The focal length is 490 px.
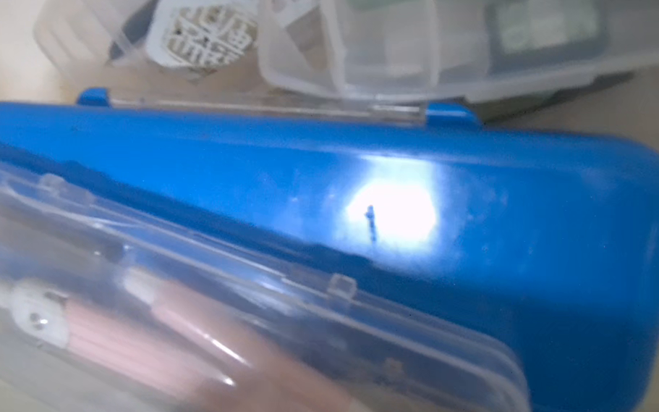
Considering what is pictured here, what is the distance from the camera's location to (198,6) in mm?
137

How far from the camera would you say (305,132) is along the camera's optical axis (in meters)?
0.10

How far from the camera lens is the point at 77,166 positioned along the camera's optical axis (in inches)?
4.68

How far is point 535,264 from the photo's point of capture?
0.09 m

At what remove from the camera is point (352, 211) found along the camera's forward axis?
9.8 centimetres

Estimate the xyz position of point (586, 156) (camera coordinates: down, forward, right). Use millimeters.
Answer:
(-8, 91, 45)

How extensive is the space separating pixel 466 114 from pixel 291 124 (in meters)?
0.04

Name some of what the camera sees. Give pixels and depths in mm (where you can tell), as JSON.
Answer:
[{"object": "clear case", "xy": [221, 368]}, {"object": "glossy blue case", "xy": [371, 217], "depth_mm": 97}]

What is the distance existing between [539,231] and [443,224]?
17 millimetres

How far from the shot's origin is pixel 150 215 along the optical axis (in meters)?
0.11

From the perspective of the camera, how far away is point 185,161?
111 mm

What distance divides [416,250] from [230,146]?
46 millimetres

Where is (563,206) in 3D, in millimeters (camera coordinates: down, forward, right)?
(0, 91, 42)

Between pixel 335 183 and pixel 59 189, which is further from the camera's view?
pixel 59 189

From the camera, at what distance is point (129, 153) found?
11.5 cm
